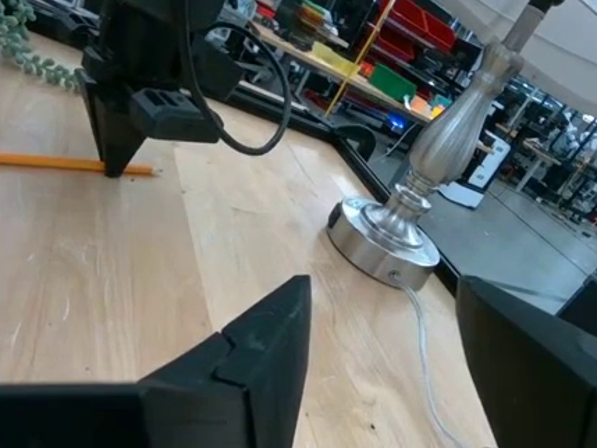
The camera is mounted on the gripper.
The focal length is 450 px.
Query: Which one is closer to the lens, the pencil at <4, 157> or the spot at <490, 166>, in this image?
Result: Pretty sure it's the pencil at <4, 157>.
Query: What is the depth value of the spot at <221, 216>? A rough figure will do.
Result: About 41 cm from the camera.
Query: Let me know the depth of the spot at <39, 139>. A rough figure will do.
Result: Maybe 38 cm.
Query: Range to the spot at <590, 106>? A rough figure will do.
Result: The depth is 41 cm.
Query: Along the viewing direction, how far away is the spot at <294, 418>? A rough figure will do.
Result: Close to 9 cm.
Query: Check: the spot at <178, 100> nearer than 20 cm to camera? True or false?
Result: False
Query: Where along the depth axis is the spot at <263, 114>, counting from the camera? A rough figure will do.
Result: About 72 cm.
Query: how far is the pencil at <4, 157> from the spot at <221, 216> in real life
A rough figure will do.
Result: Around 16 cm, point to point.
